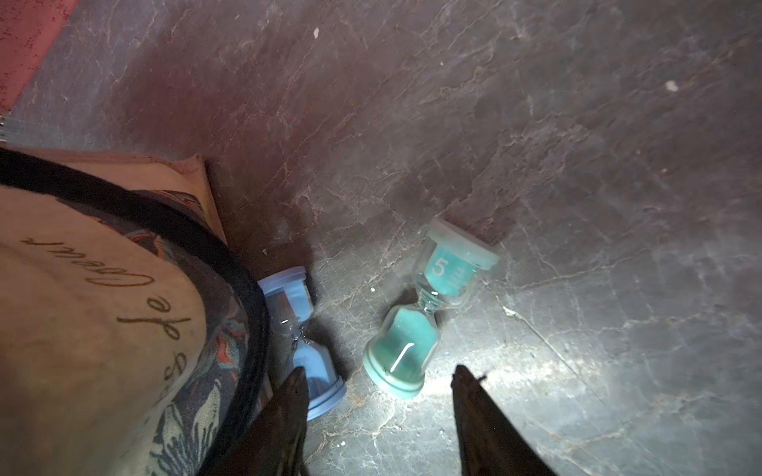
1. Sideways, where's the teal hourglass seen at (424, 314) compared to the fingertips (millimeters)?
right: 30mm
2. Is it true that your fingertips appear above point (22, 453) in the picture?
yes
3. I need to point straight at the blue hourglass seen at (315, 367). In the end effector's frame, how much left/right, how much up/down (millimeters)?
left: 47mm / down: 87mm
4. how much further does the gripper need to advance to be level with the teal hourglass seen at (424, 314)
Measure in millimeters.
approximately 72mm
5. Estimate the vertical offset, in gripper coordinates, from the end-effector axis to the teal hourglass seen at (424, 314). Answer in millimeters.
down: 34mm
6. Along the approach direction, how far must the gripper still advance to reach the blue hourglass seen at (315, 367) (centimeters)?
approximately 7.6cm
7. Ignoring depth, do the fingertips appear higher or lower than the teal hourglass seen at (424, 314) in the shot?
lower
